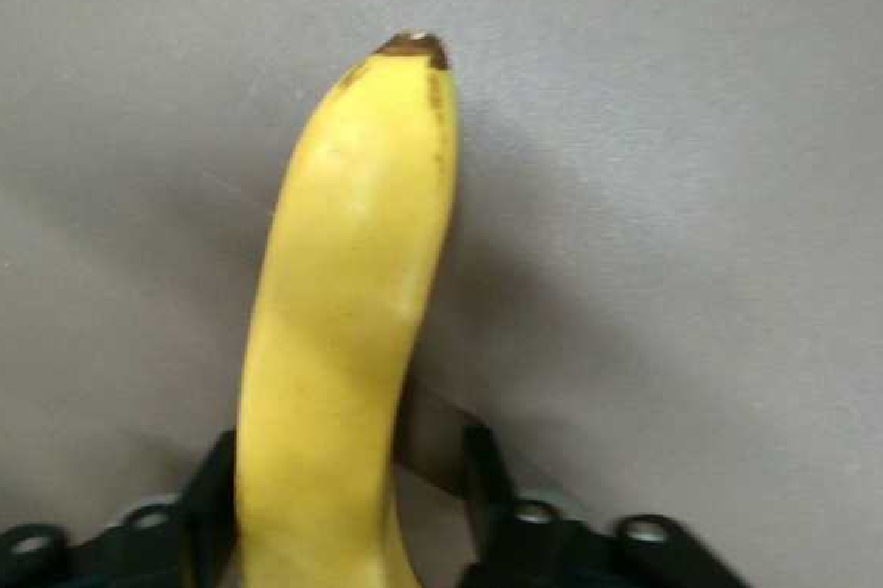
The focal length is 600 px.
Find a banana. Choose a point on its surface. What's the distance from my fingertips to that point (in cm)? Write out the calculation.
Where the fingertips would meet: at (356, 460), depth ~ 16.4 cm
Banana: at (360, 225), depth ~ 11.1 cm
Ahead = object depth - fingertip depth = 11.1 - 16.4 = -5.3 cm
Right of the fingertips ~ 0.4 cm
Down from the fingertips ~ -6.4 cm
Straight-line distance = sqrt(ahead**2 + right**2 + down**2) = sqrt((-5.3)**2 + 0.4**2 + (-6.4)**2) = 8.3 cm
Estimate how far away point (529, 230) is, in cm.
13.9
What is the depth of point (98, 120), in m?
0.142
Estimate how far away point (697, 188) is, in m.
0.136
